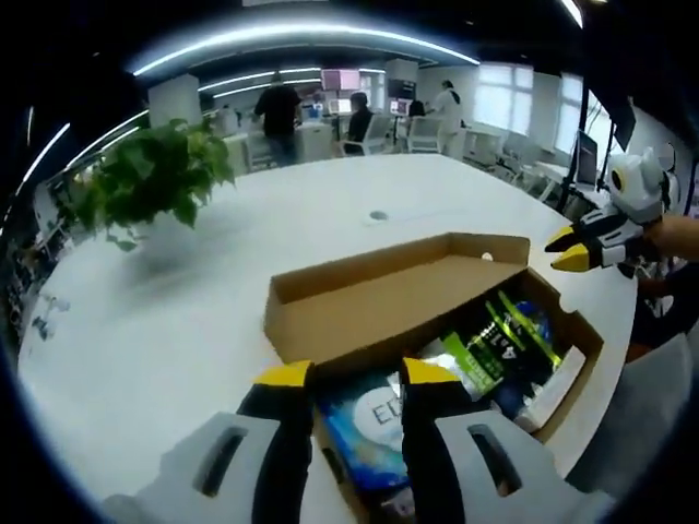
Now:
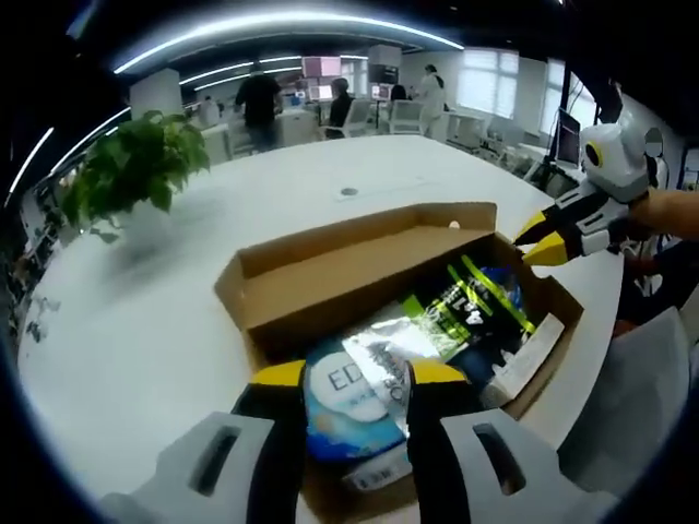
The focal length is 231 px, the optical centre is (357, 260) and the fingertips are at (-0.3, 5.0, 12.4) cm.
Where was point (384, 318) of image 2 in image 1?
[428, 354]
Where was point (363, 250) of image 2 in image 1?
[398, 280]
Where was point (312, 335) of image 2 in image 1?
[358, 372]
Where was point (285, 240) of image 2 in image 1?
[323, 268]
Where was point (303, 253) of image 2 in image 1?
[340, 281]
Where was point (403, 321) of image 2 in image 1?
[444, 357]
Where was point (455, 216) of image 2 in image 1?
[488, 248]
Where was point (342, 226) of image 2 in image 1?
[379, 256]
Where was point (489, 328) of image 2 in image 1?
[522, 362]
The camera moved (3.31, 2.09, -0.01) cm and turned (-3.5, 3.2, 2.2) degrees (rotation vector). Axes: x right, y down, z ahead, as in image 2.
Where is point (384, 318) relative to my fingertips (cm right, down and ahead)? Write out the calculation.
Match in image 1: (428, 354)
Lens distortion: too large to triangulate
Depth ≈ 20.9 cm
Right of the camera ≈ 2.5 cm
Down from the camera ≈ 5.4 cm
From the fingertips = (right, down, depth) - fingertips = (2.5, 5.4, 20.9) - (-0.3, 5.0, 12.4) = (2.8, 0.4, 8.5) cm
Between the fingers? no
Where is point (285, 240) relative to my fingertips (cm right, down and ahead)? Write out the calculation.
Match in image 1: (323, 268)
Lens distortion: small
Without the rotation = (323, 268) rotated by (3.5, -3.2, -2.2) degrees = (310, 255)
Shift in x = 310 - 285 = 25 px
Pixels from centre = 310 - 357 = -47 px
Depth = (focal length · move right - pixels from centre · move ahead) / shift = (231 · 3.31 - (-47) · (-0.01)) / 25 = (764.61 - 0.47) / 25 = 764.14 / 25 = 30.6 cm
Right of the camera ≈ -9.9 cm
Down from the camera ≈ -2.7 cm
From the fingertips = (right, down, depth) - fingertips = (-9.9, -2.7, 30.6) - (-0.3, 5.0, 12.4) = (-9.6, -7.7, 18.2) cm
Between the fingers? no
